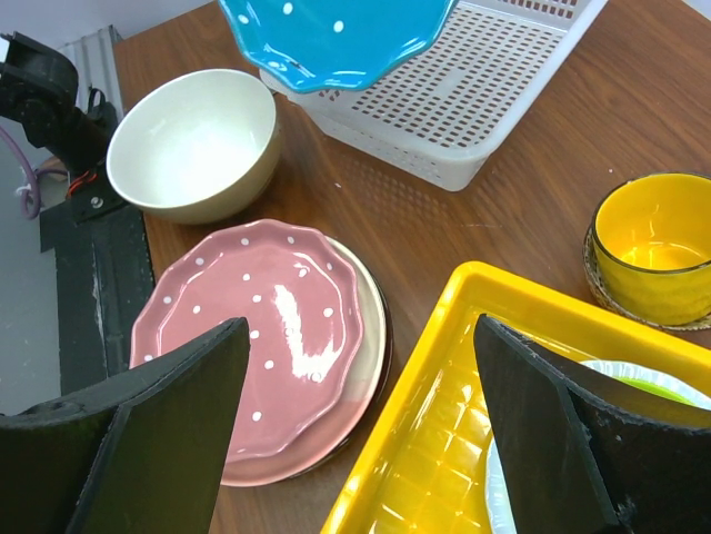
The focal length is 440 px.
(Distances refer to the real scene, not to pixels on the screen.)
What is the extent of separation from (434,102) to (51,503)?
0.52 meters

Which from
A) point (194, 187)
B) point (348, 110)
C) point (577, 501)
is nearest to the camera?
point (577, 501)

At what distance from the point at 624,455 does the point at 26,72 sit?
58.0 centimetres

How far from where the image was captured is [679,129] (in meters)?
0.44

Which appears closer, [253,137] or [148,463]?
[148,463]

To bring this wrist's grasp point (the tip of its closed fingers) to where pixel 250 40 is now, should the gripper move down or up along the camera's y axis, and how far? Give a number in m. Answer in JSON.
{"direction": "up", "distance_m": 0.188}

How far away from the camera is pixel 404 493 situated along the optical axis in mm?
340

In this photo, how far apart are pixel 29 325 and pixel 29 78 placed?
25.8 cm

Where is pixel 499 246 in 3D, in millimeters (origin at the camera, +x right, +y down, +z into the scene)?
(130, -26, 422)

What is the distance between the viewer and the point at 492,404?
5.04 inches

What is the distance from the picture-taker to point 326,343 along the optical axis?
1.076ft

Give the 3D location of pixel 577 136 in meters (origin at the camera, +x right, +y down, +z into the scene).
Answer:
(0.227, -0.147, 0.462)

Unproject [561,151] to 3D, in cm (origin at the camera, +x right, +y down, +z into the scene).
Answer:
(20.8, -12.8, 45.7)

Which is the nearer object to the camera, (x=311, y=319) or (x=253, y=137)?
(x=311, y=319)

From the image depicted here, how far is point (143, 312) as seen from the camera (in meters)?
0.36

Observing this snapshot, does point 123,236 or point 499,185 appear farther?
point 123,236

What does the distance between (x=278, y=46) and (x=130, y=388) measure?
30.1 cm

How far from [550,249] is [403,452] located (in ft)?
0.75

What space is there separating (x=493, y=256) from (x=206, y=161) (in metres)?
0.33

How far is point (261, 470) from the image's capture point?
0.963 ft

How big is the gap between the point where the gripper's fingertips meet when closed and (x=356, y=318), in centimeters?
17.3

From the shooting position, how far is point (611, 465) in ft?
0.22

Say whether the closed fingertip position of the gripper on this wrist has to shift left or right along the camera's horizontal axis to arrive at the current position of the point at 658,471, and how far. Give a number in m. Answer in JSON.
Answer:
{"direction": "right", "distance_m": 0.040}

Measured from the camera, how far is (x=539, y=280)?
1.312 ft

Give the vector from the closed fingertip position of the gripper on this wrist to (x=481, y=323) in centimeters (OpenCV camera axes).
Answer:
(4.0, -0.2, -0.6)

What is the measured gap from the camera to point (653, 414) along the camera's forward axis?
66mm

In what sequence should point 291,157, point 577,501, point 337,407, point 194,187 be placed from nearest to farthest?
point 577,501 → point 337,407 → point 194,187 → point 291,157
